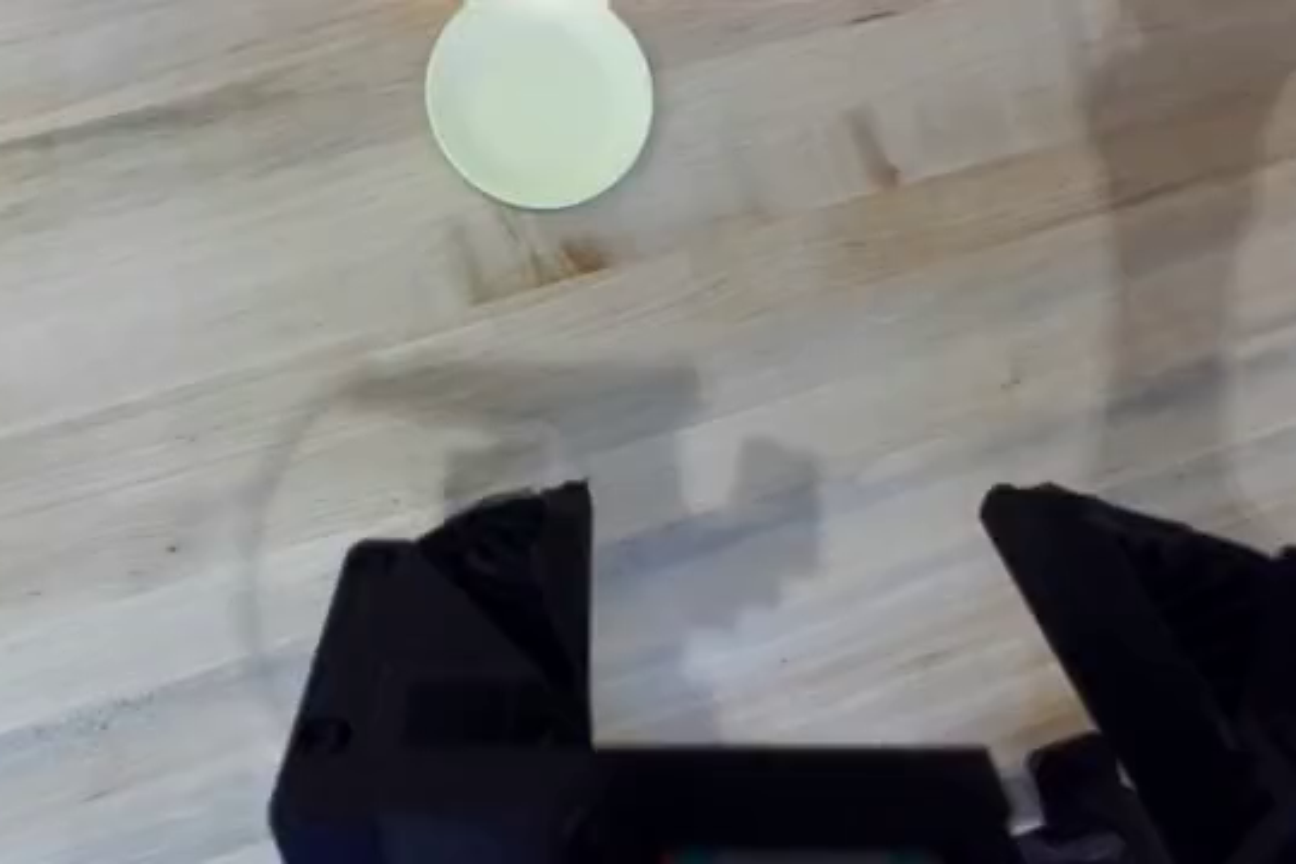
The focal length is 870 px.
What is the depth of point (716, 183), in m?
0.46
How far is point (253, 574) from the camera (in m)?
0.44
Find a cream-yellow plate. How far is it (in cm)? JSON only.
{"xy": [536, 70], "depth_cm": 44.5}
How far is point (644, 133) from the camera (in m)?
0.45
